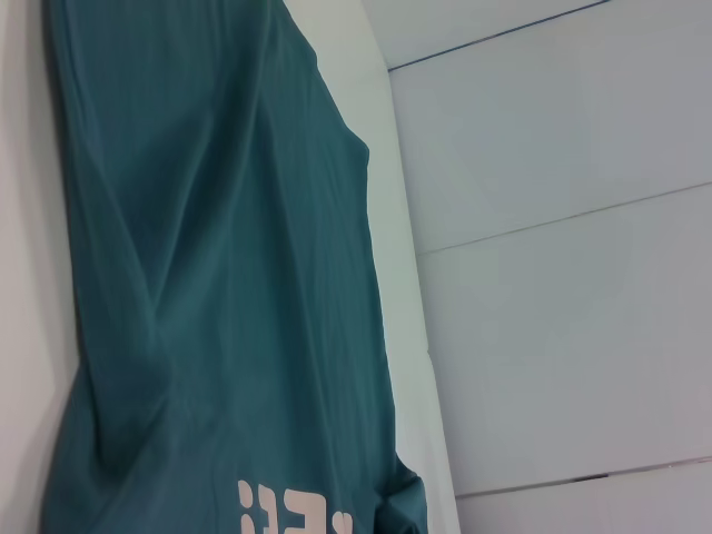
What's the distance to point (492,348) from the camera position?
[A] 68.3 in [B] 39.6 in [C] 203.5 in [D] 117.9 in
[B] 39.6 in
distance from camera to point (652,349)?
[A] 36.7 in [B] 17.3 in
[A] 36.7 in
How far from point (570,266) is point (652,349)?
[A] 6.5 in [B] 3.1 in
[A] 6.5 in
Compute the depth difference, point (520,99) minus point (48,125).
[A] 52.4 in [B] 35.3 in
[B] 35.3 in
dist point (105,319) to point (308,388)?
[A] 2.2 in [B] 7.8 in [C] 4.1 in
[B] 7.8 in
